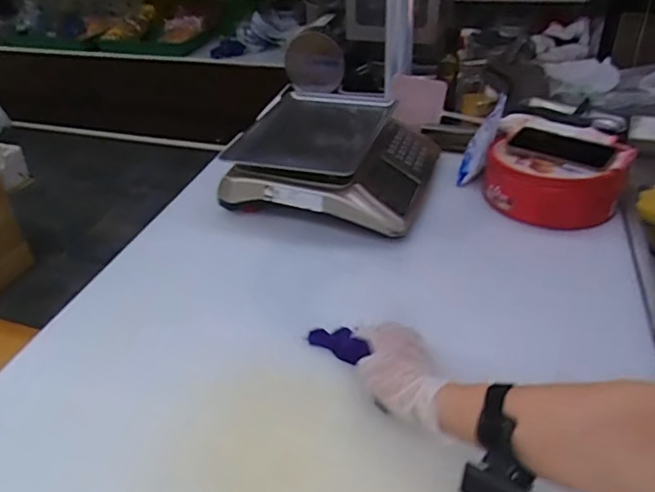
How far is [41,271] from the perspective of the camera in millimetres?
2192

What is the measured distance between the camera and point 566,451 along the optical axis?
445 mm

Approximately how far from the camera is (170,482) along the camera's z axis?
0.660 meters

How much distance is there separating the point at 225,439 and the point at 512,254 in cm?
54.0

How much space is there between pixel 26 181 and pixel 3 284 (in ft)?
1.480

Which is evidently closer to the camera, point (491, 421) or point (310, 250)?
point (491, 421)

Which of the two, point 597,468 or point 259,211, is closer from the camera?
point 597,468

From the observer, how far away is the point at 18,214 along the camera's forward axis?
2192 mm

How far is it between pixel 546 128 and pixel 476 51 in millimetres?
1653

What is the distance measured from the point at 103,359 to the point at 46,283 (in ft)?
5.274

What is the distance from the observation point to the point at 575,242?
91.1 cm

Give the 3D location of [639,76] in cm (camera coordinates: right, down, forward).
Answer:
(77.0, -41.8, 137.3)

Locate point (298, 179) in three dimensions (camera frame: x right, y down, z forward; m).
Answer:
(-0.049, -0.111, 0.922)

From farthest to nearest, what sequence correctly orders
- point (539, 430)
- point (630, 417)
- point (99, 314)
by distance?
point (99, 314) > point (539, 430) > point (630, 417)

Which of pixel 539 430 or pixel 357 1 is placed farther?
pixel 357 1

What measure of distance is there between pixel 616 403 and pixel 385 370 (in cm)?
23.8

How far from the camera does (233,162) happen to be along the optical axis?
941mm

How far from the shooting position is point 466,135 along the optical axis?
118.0 centimetres

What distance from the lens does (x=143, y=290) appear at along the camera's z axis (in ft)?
2.818

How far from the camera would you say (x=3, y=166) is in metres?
2.157

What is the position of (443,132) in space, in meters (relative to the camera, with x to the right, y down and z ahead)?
(0.246, -0.241, 1.171)

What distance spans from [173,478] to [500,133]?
0.794m

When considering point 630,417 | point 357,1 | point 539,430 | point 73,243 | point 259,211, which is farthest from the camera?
point 73,243
